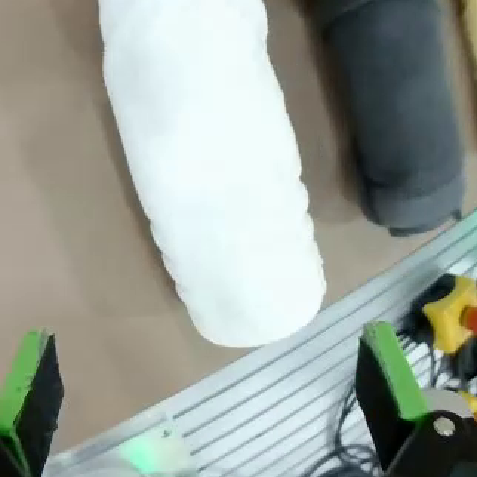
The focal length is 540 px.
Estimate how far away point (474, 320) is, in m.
0.62
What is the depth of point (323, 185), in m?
0.37
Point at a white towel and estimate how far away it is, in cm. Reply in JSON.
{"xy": [208, 208], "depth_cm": 26.0}
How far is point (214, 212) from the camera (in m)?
0.26
